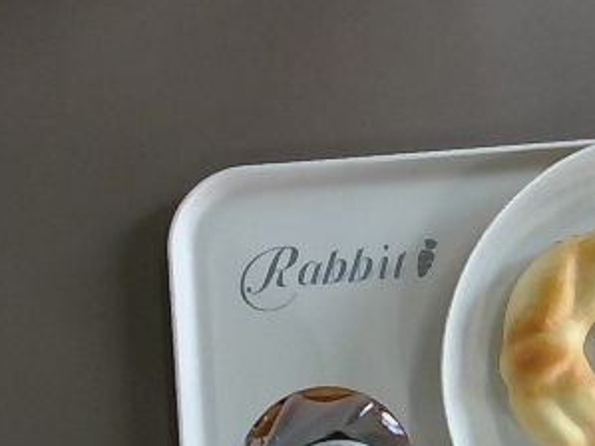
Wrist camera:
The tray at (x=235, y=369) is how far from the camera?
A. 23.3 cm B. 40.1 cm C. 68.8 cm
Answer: B.
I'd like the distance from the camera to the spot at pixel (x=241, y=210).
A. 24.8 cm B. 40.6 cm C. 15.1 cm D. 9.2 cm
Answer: B.
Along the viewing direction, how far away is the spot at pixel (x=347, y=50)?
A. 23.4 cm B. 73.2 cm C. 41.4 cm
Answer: C.
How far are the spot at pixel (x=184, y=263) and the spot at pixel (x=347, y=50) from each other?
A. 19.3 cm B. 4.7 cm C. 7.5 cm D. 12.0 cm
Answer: D.
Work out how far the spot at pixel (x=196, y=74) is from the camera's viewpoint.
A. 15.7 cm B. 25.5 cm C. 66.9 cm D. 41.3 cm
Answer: D.
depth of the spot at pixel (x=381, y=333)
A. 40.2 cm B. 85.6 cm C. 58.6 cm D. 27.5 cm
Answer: A.
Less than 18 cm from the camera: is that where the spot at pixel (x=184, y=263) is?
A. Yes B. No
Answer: B.
